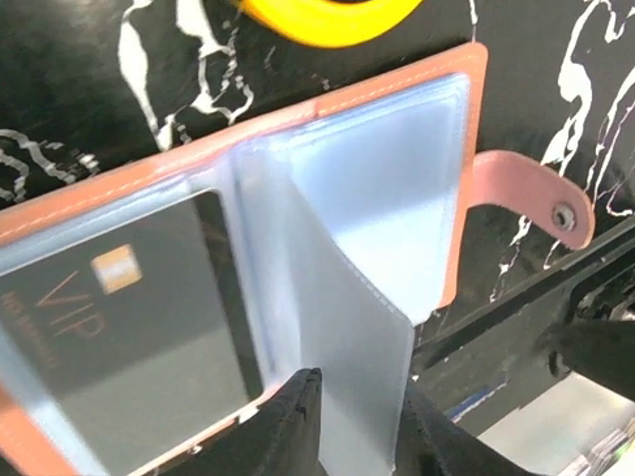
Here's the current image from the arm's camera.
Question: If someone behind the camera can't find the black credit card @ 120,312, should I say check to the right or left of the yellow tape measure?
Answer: left

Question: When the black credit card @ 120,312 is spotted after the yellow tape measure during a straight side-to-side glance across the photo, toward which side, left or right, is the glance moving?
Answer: left

